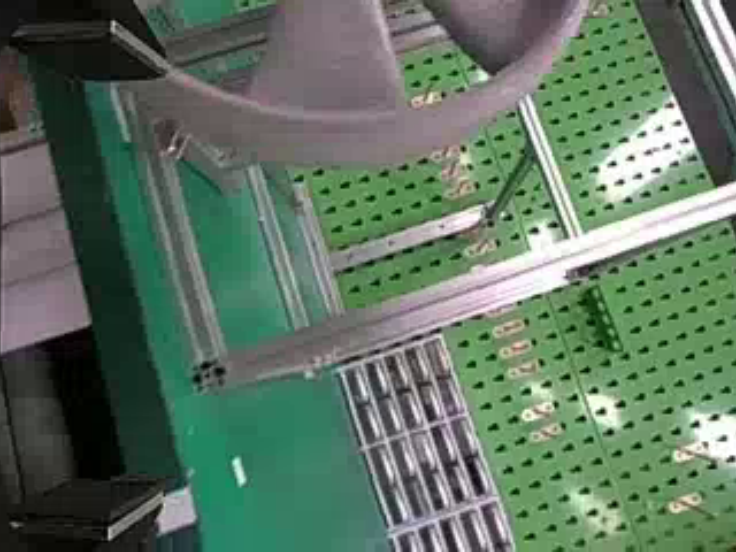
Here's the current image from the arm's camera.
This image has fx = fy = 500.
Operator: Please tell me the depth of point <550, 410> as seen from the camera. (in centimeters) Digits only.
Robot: 109.7
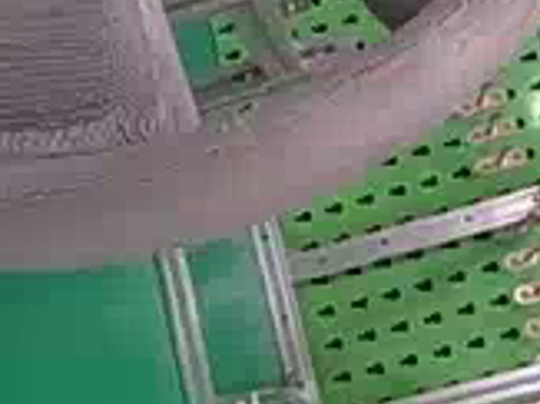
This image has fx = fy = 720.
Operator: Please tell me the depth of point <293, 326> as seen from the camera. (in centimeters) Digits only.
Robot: 102.6
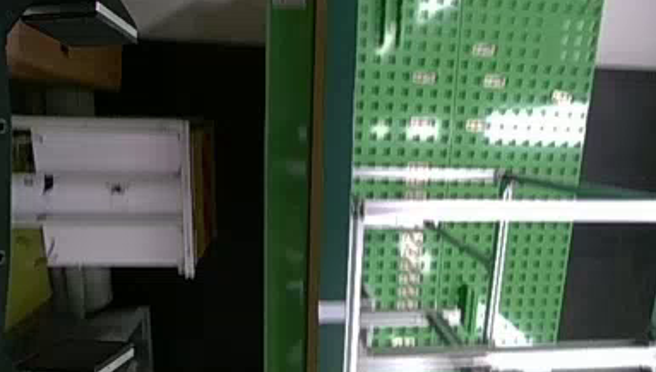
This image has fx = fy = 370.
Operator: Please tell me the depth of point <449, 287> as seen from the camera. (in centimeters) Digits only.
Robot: 134.9
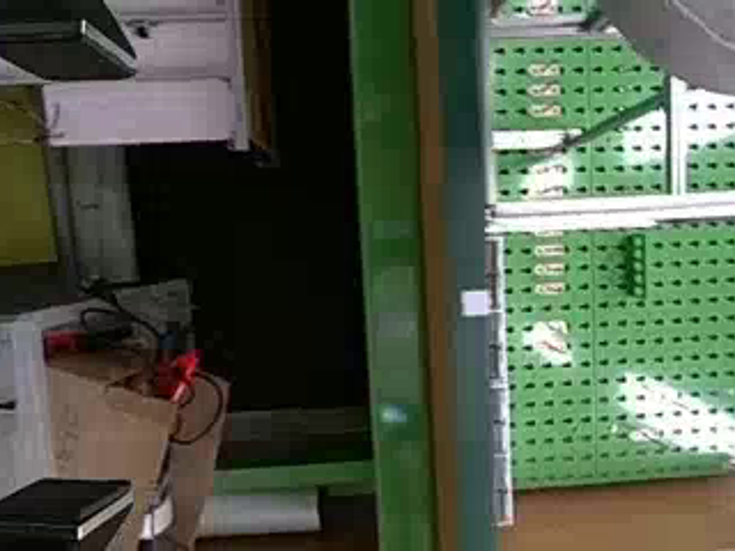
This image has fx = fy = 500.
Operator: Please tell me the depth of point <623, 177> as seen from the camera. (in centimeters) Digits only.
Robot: 123.5
